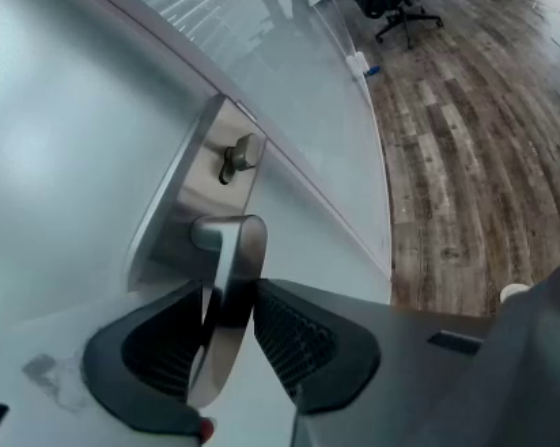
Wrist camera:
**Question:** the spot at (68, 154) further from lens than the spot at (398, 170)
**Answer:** no

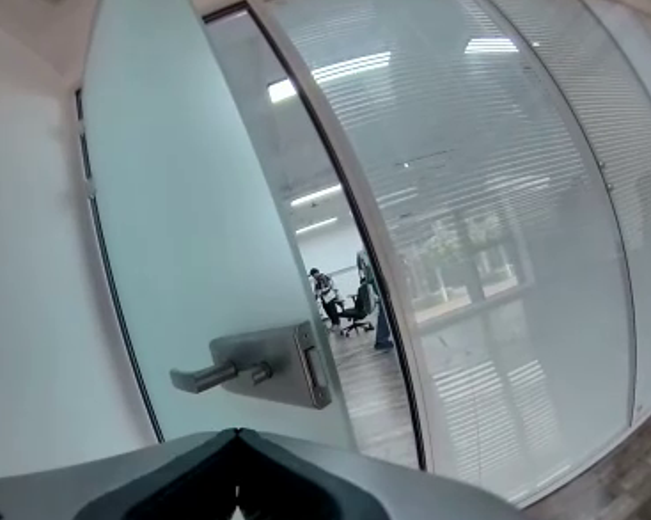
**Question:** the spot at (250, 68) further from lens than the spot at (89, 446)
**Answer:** yes

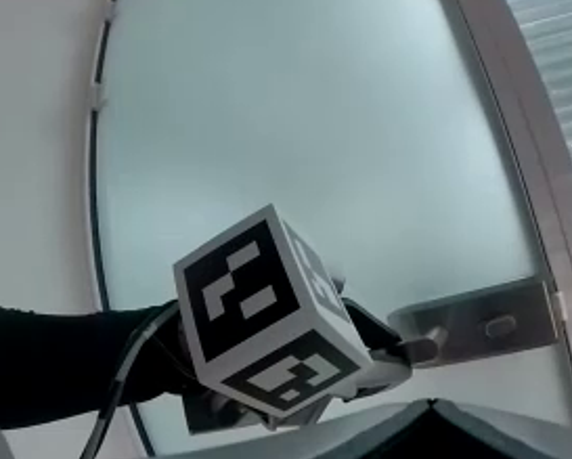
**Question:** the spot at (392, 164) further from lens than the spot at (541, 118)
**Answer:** yes

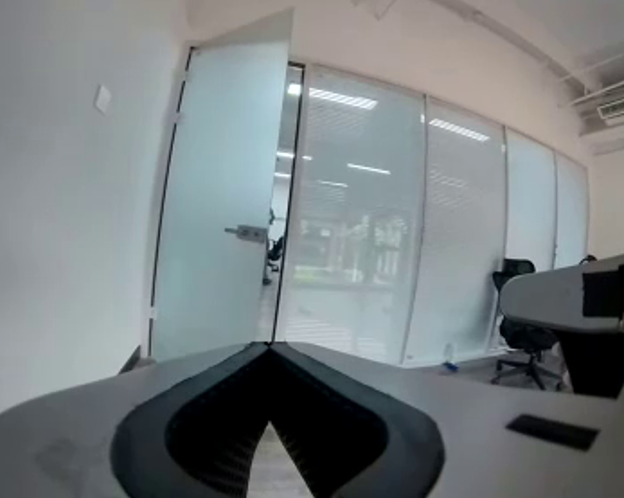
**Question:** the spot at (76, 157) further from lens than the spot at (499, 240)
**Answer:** no

